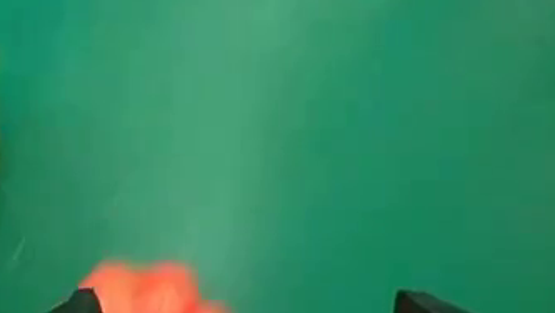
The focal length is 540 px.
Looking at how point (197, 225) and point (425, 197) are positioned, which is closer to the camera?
point (197, 225)

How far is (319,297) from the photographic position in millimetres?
256

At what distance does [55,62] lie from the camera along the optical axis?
0.818 feet

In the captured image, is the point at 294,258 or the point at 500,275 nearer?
the point at 294,258

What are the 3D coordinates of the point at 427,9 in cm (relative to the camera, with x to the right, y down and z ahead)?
(8.5, -8.4, 33.7)

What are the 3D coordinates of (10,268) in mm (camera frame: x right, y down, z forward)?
(-113, 47, 212)

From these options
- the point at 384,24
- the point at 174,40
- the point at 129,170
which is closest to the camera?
the point at 129,170

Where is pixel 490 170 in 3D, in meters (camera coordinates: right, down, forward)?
(0.116, 0.009, 0.315)

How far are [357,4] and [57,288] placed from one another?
0.729 feet

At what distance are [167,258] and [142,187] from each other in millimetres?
35

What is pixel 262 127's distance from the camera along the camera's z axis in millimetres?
275

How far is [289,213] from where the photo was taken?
0.869ft

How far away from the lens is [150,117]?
0.843ft

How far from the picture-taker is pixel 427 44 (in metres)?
0.33

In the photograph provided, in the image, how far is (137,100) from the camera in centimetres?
25.7

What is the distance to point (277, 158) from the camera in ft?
0.89

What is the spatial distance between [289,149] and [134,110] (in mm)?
79

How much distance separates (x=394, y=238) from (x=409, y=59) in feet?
0.34

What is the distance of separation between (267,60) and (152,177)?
0.09 metres

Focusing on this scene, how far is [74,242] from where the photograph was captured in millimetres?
225

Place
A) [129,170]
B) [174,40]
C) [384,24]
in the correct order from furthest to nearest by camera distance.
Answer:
[384,24]
[174,40]
[129,170]

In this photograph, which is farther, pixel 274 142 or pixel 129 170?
pixel 274 142

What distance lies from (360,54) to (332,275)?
0.12 meters
